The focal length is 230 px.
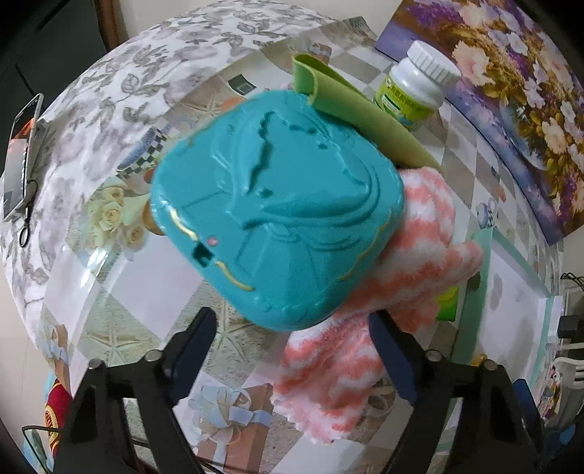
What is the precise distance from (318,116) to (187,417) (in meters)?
0.198

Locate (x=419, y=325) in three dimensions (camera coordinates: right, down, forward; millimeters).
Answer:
(74, 43, 108)

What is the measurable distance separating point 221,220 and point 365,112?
0.068 m

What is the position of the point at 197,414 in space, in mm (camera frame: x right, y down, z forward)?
(-67, 118, 118)

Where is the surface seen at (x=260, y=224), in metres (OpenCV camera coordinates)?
(-0.009, -0.008, 0.063)

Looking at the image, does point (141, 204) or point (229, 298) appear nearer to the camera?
point (229, 298)

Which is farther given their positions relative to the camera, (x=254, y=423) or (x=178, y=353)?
(x=254, y=423)

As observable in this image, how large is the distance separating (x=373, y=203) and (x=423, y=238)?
0.095 feet

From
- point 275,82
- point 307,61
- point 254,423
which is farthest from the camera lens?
point 275,82

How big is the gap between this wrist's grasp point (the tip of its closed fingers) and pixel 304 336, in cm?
2.7

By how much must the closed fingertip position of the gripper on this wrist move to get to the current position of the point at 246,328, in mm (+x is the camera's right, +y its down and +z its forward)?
(-29, 16, 8)

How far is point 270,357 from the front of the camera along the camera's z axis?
5.41 inches

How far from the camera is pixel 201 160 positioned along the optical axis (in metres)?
0.065

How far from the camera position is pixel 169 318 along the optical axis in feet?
0.426

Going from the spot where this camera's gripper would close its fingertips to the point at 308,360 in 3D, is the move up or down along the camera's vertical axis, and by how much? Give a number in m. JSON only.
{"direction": "down", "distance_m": 0.025}

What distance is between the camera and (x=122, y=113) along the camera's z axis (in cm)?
15.2

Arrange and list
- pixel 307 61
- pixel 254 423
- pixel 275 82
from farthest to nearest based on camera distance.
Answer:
pixel 275 82, pixel 254 423, pixel 307 61

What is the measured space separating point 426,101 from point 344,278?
0.187 metres

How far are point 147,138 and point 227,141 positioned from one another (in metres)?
0.138

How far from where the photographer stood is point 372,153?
0.077 meters

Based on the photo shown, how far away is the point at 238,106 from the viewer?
72 millimetres

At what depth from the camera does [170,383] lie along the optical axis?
6.0cm

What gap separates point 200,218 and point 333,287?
44 mm

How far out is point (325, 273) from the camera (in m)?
0.065

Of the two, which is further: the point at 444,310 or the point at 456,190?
the point at 456,190

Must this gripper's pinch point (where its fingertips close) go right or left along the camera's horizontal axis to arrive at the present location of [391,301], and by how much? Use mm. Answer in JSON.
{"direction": "right", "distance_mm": 45}

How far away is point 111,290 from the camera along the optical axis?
121 millimetres
